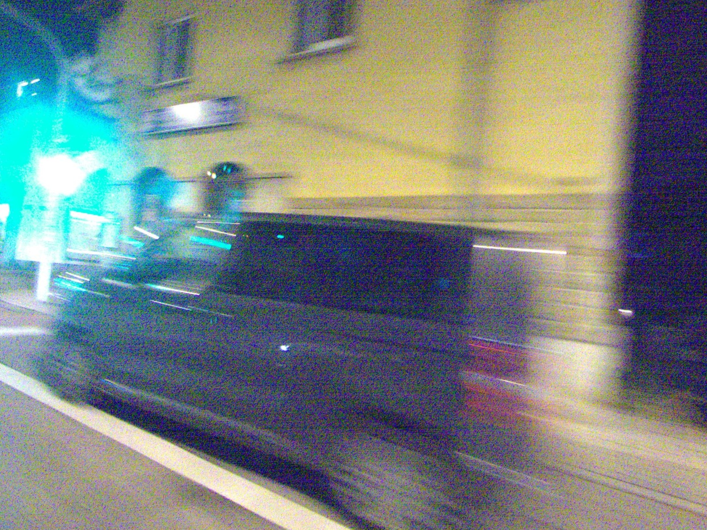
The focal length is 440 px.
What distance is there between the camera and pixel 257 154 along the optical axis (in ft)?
27.8

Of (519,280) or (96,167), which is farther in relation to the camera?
(96,167)

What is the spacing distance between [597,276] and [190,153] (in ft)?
26.5

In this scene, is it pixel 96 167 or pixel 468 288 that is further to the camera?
pixel 96 167

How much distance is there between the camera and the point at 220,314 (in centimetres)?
321

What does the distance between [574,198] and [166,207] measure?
8.58 meters

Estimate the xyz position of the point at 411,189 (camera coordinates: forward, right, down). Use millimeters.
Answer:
(6700, 890, -1116)

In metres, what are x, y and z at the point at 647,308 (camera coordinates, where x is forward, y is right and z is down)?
(21.54, 14.98, 2.15)

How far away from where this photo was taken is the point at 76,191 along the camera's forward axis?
2220 centimetres

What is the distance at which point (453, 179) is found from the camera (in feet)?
20.9

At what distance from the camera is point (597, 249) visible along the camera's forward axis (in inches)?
207

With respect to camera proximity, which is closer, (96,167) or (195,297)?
(195,297)

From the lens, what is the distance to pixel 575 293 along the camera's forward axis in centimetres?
537

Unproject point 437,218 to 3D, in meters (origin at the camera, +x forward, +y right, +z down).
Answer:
(6.43, 1.24, -0.65)

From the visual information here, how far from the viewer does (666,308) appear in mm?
21099

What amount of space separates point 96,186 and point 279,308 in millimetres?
24014

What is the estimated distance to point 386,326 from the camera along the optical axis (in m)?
2.55

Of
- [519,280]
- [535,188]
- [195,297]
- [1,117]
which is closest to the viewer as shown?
[519,280]

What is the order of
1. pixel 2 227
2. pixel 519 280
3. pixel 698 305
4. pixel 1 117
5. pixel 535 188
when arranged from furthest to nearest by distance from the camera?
pixel 1 117 → pixel 2 227 → pixel 698 305 → pixel 535 188 → pixel 519 280

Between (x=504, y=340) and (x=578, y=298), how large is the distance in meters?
3.68

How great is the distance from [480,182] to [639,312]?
2051 cm

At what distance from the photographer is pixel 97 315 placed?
12.7 ft

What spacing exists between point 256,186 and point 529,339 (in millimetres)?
6896
